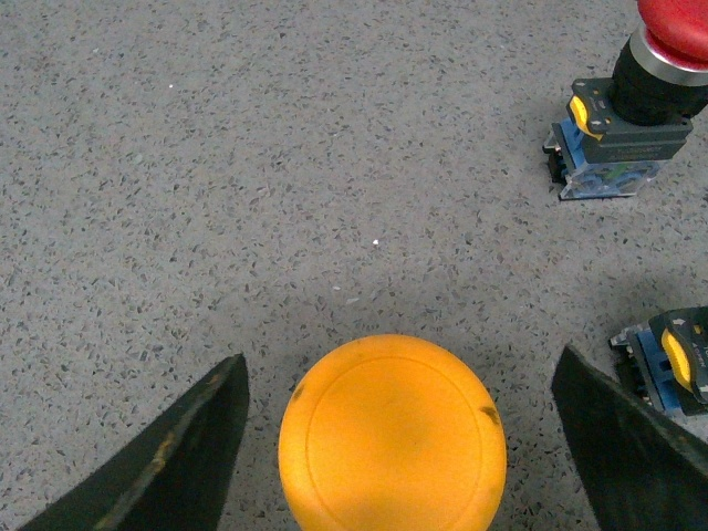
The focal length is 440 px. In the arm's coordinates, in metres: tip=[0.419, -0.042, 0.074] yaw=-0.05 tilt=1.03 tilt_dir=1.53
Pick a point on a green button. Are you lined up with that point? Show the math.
Green button: pixel (674, 361)
Spot straight below the gripper: (398, 352)
Offset right in the image ≈ 0.077 m
Offset up in the image ≈ 0.005 m, ignoring height (the point only appears below the landing spot because of the viewpoint)
Image right, in the arm's axes = (cos(yaw), sin(yaw)) = (cos(-0.05), sin(-0.05)) = (0.999, -0.050)
Image up, in the arm's axes = (-sin(yaw), cos(yaw)) = (0.050, 0.999)
Move = offset right · image right + offset up · image up = 0.077 · (0.999, -0.050) + 0.005 · (0.050, 0.999) = (0.077, 0.001) m
Goal = tip + move = (0.419, -0.042) + (0.077, 0.001) = (0.496, -0.041) m
Length of the move = √(0.077² + 0.001²) = 0.077 m
Lined up (within 0.02 m)? 0.077 ≥ 0.02, so no
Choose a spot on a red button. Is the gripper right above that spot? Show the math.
Red button: pixel (664, 79)
Spot straight below the gripper: (398, 352)
Offset right in the image ≈ 0.082 m
Offset up in the image ≈ 0.082 m
Image right, in the arm's axes = (cos(yaw), sin(yaw)) = (cos(-0.05), sin(-0.05)) = (0.999, -0.050)
Image up, in the arm's axes = (-sin(yaw), cos(yaw)) = (0.050, 0.999)
Move = offset right · image right + offset up · image up = 0.082 · (0.999, -0.050) + 0.082 · (0.050, 0.999) = (0.086, 0.078) m
Goal = tip + move = (0.419, -0.042) + (0.086, 0.078) = (0.505, 0.036) m
Length of the move = √(0.086² + 0.078²) = 0.116 m
Lined up (within 0.02 m)? 0.116 ≥ 0.02, so no
